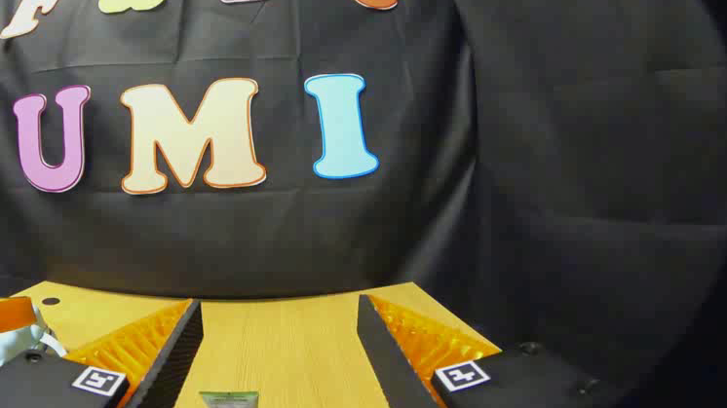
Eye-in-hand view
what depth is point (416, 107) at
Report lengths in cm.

approx. 85.7 cm

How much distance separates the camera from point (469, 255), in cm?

approx. 96.3 cm

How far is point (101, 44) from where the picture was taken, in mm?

approx. 546 mm

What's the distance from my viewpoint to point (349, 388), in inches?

approx. 18.1 in

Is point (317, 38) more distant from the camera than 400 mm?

yes

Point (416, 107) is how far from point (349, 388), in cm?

approx. 79.2 cm

